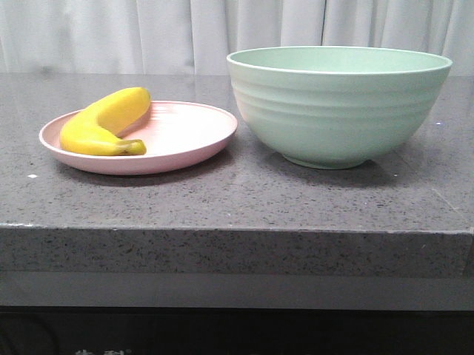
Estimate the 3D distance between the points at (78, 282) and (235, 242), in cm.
14.0
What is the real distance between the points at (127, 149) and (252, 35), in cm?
59.9
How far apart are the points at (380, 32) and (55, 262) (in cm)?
82.2
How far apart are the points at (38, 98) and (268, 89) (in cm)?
77.3
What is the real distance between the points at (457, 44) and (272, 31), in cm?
40.6
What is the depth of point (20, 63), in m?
0.84
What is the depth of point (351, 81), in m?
0.26
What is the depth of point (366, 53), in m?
0.41
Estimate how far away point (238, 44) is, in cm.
81.5
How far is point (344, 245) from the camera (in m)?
0.26
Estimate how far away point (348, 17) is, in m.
0.80
